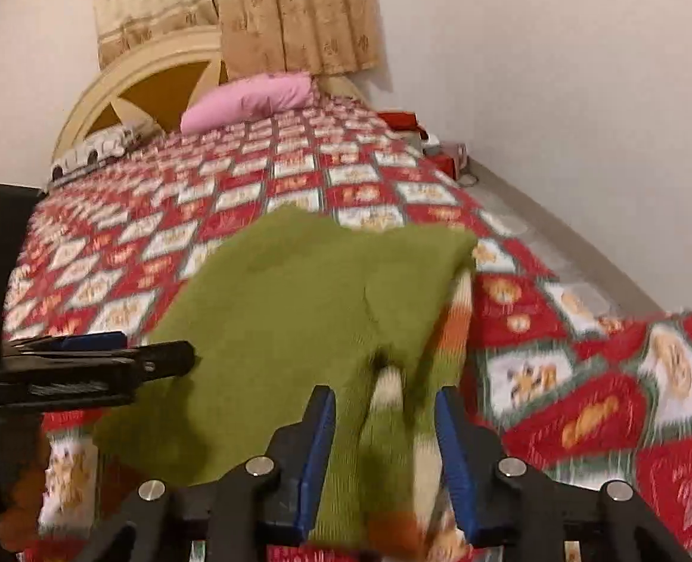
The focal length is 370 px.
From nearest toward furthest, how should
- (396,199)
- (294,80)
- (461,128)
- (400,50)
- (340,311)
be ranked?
(340,311) < (396,199) < (294,80) < (400,50) < (461,128)

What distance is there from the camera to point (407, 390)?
168mm

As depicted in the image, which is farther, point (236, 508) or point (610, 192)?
point (610, 192)

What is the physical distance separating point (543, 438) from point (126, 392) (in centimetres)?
20.6

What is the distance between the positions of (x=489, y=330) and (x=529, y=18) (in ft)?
4.708

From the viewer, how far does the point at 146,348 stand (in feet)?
0.600

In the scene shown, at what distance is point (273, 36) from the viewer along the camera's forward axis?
1.443 m

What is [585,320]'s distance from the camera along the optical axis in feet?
0.892

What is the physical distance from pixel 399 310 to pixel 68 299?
44.9 cm

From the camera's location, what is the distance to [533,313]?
0.277 metres

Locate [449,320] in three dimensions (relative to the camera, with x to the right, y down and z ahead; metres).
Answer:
(0.059, 0.023, 0.205)

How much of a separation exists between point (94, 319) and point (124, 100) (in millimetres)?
1766

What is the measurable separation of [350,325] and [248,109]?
1.276 m

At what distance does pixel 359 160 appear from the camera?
61.5 centimetres

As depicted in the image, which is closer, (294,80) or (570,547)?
(570,547)

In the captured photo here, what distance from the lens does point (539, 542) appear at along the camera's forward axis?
0.045 m

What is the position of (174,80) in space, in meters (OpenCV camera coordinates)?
(-0.881, -1.008, 1.496)

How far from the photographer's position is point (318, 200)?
18.92 inches

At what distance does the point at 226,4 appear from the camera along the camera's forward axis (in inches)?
52.05

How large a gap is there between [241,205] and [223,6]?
60.24 inches

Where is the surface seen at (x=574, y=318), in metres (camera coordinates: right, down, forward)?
(0.199, 0.031, 0.275)

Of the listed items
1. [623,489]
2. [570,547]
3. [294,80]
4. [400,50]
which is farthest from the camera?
[400,50]
